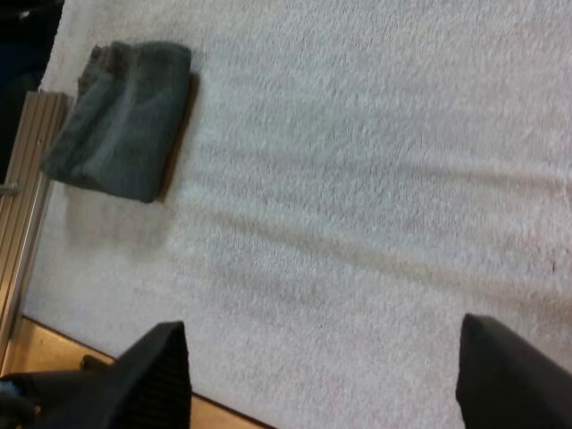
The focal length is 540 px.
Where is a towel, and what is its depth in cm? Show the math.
Location: (112, 147)
Endpoints: (96, 189), (141, 43)
Size in pixels = sqrt((141 - 96)^2 + (189 - 43)^2) = 153 px
Real size ≈ 14.8 cm
Depth = focal length * real size / size in pixels = 540 * 14.8 / 153 = 52.2 cm
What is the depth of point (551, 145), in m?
0.34
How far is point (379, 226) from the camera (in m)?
0.39
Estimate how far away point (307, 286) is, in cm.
42.2
